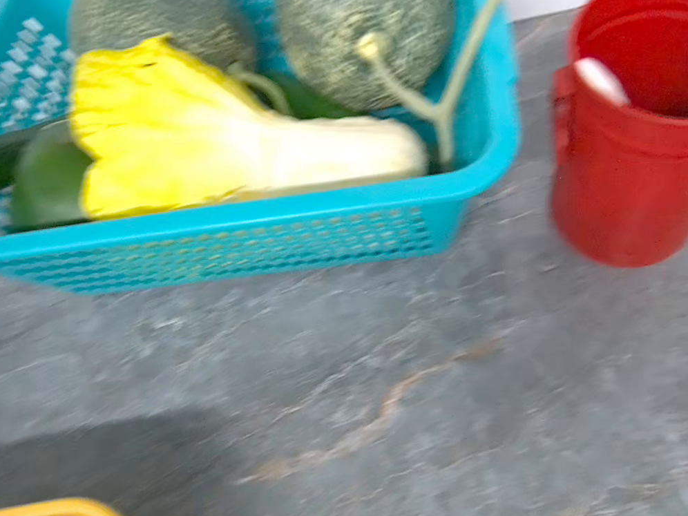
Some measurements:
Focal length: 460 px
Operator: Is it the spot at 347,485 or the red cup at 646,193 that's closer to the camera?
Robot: red cup at 646,193
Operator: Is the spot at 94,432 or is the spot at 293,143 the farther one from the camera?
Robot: spot at 94,432
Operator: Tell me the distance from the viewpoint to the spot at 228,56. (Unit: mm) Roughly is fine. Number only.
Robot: 351
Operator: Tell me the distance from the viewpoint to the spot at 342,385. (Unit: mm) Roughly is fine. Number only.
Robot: 286
